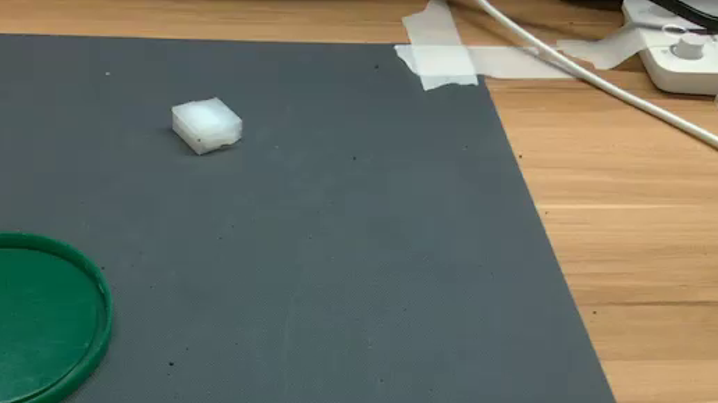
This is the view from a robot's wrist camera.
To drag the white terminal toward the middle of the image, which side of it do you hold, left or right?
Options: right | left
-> right
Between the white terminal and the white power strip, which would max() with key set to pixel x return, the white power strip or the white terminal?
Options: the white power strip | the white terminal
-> the white power strip
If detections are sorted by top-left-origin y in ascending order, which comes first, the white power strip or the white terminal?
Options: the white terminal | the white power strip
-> the white power strip
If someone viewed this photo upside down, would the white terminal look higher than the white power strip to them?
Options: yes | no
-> yes
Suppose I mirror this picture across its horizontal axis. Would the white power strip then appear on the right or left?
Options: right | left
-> right
